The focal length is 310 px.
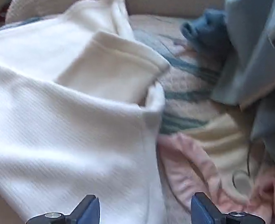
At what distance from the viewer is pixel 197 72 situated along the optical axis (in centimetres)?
31.8

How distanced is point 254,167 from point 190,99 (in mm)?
92

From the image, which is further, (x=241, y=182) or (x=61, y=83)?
(x=61, y=83)

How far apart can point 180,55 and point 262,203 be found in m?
0.19

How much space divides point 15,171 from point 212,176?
0.518 feet

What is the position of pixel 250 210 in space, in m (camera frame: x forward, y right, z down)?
(0.218, 0.086, 0.075)

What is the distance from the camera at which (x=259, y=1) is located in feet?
0.71

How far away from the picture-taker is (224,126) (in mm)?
267

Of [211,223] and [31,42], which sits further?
[31,42]

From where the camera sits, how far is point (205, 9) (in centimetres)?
39.1

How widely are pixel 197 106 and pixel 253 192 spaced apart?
0.10 metres

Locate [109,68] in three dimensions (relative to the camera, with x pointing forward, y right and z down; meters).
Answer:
(0.297, -0.027, -0.042)

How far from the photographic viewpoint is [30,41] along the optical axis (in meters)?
0.39

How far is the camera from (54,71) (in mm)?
336

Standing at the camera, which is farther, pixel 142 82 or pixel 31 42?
pixel 31 42

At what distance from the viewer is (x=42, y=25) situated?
0.42 metres

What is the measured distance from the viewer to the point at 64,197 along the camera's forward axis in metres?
0.23
